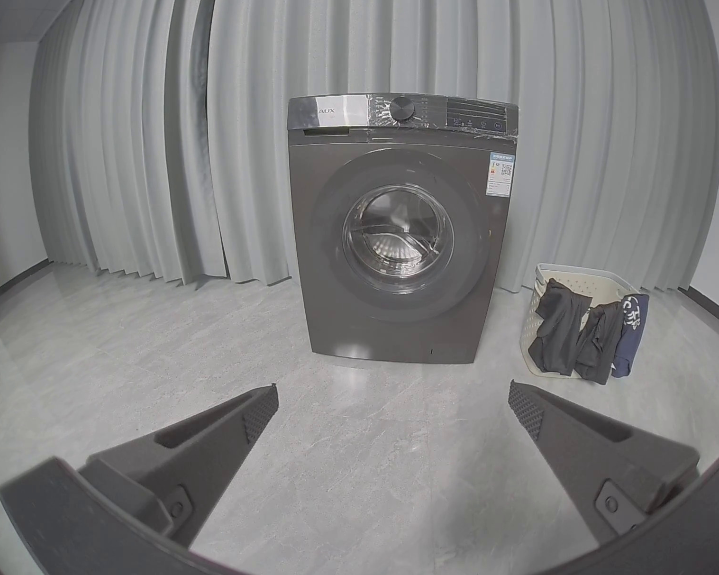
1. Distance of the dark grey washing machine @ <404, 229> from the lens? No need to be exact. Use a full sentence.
The distance from the camera to the dark grey washing machine @ <404, 229> is 25 in.
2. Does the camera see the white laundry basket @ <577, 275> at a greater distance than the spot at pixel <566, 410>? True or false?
true
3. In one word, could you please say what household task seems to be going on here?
Laundry
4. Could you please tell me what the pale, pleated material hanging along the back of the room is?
It is a set of light grey curtains.
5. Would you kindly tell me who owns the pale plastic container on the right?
I can't tell from the photo.
